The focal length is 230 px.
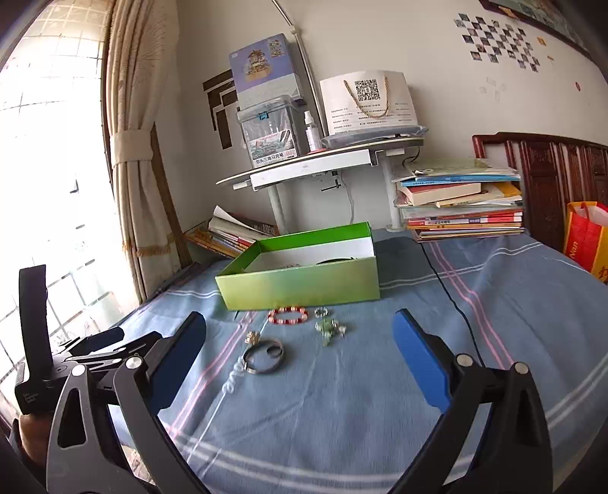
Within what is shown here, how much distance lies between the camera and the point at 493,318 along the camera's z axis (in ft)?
0.697

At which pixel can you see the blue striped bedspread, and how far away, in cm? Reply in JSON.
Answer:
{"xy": [342, 399], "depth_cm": 19.2}

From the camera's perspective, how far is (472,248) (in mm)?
384

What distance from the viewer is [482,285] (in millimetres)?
270

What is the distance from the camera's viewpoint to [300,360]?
26.1 centimetres

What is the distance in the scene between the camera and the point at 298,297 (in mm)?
369

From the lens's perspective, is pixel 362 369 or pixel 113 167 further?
pixel 113 167

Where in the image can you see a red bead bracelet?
(288,316)

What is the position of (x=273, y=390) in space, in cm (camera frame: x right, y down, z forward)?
(-2.9, 15.8, 22.3)

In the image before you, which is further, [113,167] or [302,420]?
[113,167]

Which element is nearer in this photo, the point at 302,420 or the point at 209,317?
the point at 302,420

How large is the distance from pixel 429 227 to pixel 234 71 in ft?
2.374

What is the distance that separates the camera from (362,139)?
1.444 ft

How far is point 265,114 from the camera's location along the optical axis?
1.738 ft

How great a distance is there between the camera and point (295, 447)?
5.84 inches

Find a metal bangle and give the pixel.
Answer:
[263, 356]

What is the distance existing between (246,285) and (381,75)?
585mm

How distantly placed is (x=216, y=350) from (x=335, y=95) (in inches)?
24.35

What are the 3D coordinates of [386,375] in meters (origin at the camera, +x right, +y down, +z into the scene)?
(0.090, 0.134, 0.206)

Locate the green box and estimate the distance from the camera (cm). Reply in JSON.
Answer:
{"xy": [300, 281], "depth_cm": 35.7}

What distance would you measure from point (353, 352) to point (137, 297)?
0.581 m
